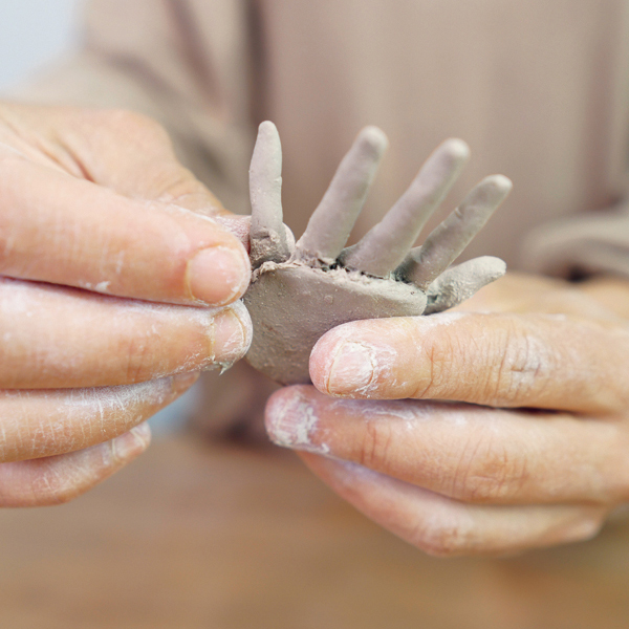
Is the surface at (593,348) set back farther from the camera than the clay hand sculpture at (363,266)?
(1) Yes (2) No
-> (1)
Compute the depth of the surface at (369,479) in camera coordinates.
(1) 108 millimetres (2) 210 millimetres
-> (2)
What's the range from the camera to the surface at (20,117)?
(1) 121 millimetres (2) 194 millimetres (3) 310 millimetres (4) 76 millimetres
-> (2)
Tell me the distance from the camera to the surface at (549,337).
(1) 117 millimetres (2) 196 millimetres
-> (2)
In the actual world, the surface at (549,337) is how far from the clay hand sculpture at (363,266)?
(1) 15 millimetres (2) 30 millimetres (3) 60 millimetres (4) 122 millimetres
-> (3)
